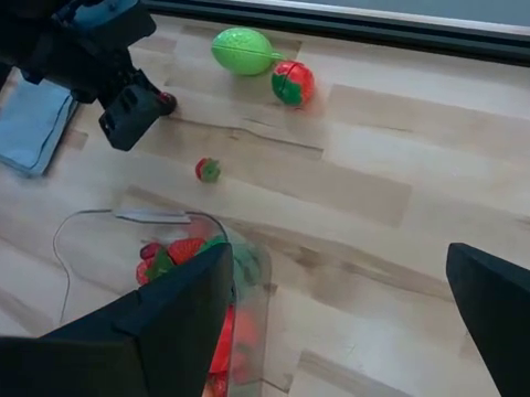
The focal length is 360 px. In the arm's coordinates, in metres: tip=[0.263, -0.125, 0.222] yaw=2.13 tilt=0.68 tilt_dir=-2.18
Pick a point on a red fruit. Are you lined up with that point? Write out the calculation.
Red fruit: pixel (183, 247)
Going straight down, the gripper lands at: (406, 279)
Gap right in the image ~ -0.212 m
Gap up in the image ~ 0.031 m
Image right, in the arm's axes = (cos(yaw), sin(yaw)) = (cos(2.13), sin(2.13)) = (-0.531, 0.848)
Image up, in the arm's axes = (-sin(yaw), cos(yaw)) = (-0.848, -0.531)
Move = gap right * image right + gap up * image up = -0.212 * (-0.531, 0.848) + 0.031 * (-0.848, -0.531) = (0.086, -0.196) m
New position = tip + move = (0.263, -0.125) + (0.086, -0.196) = (0.349, -0.321) m
Length of the move = sqrt(0.086**2 + (-0.196)**2) = 0.214 m
Lined up (within 0.02 m)? 0.214 >= 0.02, so no
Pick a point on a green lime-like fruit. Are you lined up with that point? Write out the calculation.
Green lime-like fruit: pixel (243, 51)
Going straight down, the gripper lands at: (406, 279)
Gap right in the image ~ -0.151 m
Gap up in the image ~ 0.236 m
Image right, in the arm's axes = (cos(yaw), sin(yaw)) = (cos(2.13), sin(2.13)) = (-0.531, 0.848)
Image up, in the arm's axes = (-sin(yaw), cos(yaw)) = (-0.848, -0.531)
Move = gap right * image right + gap up * image up = -0.151 * (-0.531, 0.848) + 0.236 * (-0.848, -0.531) = (-0.120, -0.253) m
New position = tip + move = (0.263, -0.125) + (-0.120, -0.253) = (0.143, -0.378) m
Length of the move = sqrt((-0.120)**2 + (-0.253)**2) = 0.280 m
Lined up (within 0.02 m)? 0.280 >= 0.02, so no
